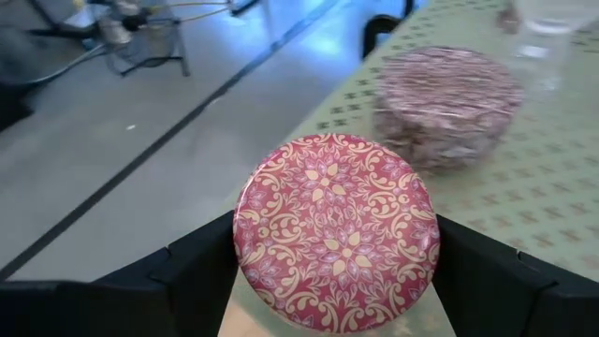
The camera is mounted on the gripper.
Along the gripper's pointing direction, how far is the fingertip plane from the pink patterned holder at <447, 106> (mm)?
30
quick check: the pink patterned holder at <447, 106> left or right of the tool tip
right
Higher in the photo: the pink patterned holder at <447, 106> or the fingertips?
the pink patterned holder at <447, 106>
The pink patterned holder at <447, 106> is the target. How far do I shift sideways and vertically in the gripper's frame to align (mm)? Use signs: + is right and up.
50, 38
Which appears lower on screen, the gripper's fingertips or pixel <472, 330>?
pixel <472, 330>
